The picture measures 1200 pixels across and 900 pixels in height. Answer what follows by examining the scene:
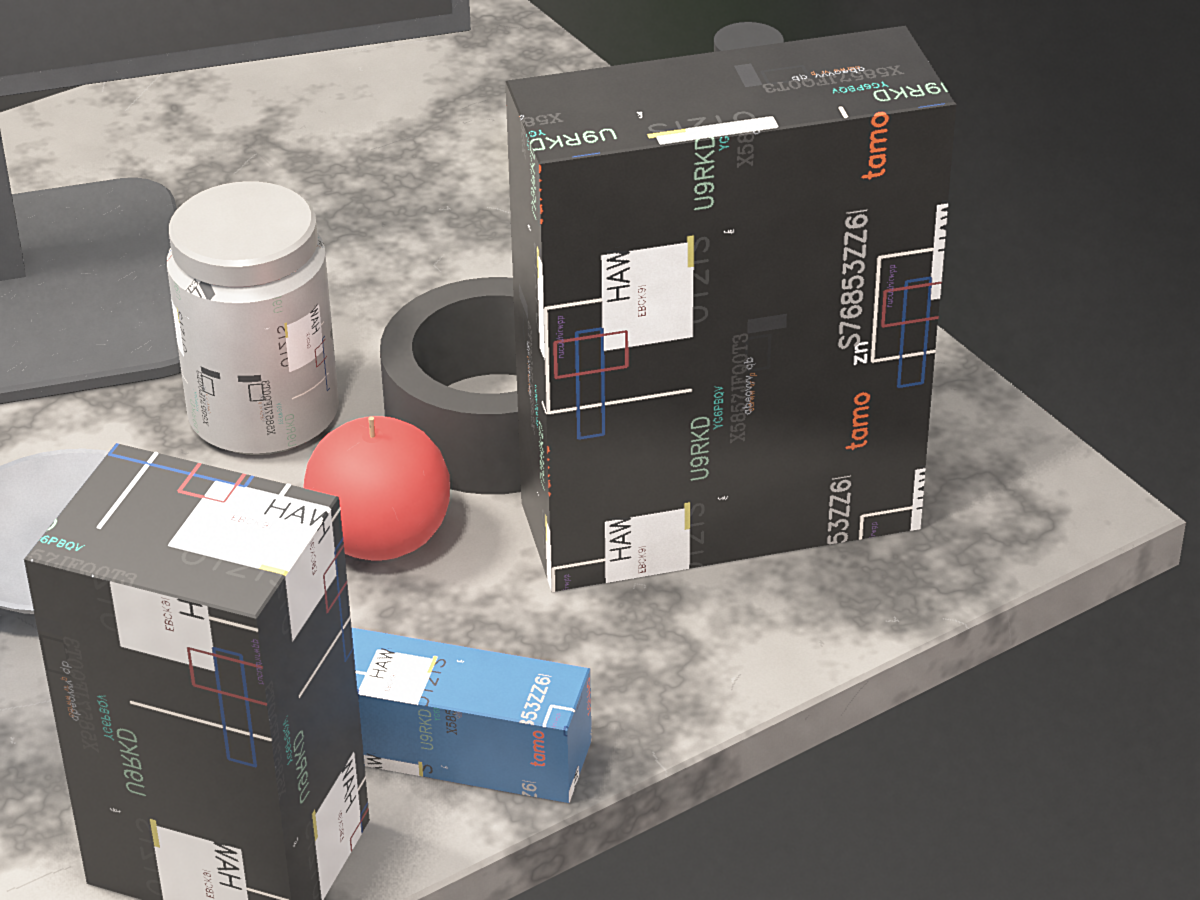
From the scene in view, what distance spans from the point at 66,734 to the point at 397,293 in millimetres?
418

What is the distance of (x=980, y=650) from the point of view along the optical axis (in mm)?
1216

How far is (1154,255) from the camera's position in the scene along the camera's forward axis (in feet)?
9.45

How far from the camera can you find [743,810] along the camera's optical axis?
227.6 centimetres

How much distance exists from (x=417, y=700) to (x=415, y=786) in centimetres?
4.4

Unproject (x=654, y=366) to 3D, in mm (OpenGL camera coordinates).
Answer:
(23, 35, -1152)

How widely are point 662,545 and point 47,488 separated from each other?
0.943ft

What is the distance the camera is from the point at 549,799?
1122 mm

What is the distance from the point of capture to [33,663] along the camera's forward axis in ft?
3.90

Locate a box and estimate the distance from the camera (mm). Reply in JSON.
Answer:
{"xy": [202, 680], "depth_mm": 985}

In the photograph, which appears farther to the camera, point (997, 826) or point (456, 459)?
point (997, 826)

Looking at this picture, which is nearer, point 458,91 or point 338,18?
point 338,18

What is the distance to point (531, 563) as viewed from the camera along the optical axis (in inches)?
48.61

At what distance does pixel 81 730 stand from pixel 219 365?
27.1 cm

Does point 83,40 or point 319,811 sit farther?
point 83,40

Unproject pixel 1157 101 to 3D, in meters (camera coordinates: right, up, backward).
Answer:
(0.634, 0.396, -3.110)

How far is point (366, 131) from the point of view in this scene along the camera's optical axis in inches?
59.50

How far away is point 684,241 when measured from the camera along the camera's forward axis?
111.4cm
